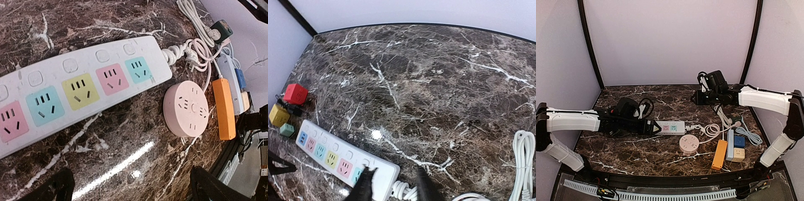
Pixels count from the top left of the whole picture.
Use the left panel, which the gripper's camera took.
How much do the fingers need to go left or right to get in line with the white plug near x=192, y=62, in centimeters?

right: 12.4 centimeters

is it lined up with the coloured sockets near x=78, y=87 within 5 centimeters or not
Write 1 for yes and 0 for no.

0

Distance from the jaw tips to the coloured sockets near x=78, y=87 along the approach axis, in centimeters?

7.7 centimeters

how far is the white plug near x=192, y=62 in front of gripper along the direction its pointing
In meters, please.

0.219 meters

